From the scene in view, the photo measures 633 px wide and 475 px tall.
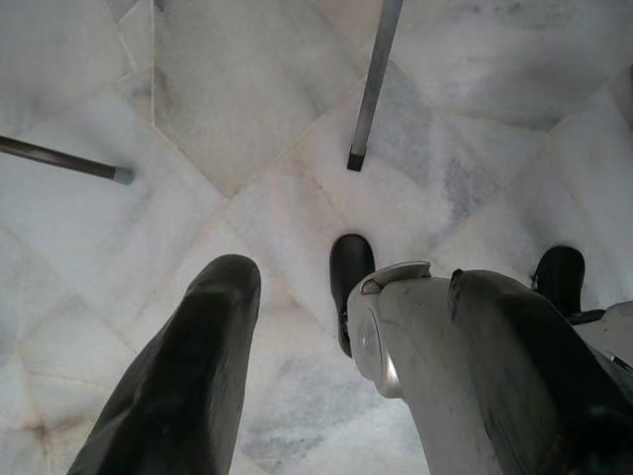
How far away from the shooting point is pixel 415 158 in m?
0.632

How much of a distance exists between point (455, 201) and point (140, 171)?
50.3 centimetres

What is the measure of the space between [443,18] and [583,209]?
37.1cm

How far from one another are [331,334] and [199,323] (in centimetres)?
59.8

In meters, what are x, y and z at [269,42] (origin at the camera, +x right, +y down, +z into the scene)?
(-0.083, -0.307, 0.620)

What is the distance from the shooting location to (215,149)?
2.083 feet

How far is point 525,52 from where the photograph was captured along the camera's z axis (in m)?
0.617

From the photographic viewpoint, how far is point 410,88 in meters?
0.623

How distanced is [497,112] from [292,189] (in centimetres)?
34.3

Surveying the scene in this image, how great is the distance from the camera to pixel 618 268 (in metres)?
0.643

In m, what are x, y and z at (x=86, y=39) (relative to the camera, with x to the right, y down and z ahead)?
(-0.373, -0.317, 0.627)

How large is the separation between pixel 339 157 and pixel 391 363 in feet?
1.382

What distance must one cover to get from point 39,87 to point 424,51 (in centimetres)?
61.3

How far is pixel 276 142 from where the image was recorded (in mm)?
632

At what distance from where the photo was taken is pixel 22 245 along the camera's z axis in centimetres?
65.1

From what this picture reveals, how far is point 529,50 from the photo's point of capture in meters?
0.616

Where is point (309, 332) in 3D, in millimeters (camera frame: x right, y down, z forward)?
(-22, 150, 648)

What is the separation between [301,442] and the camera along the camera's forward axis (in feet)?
2.167
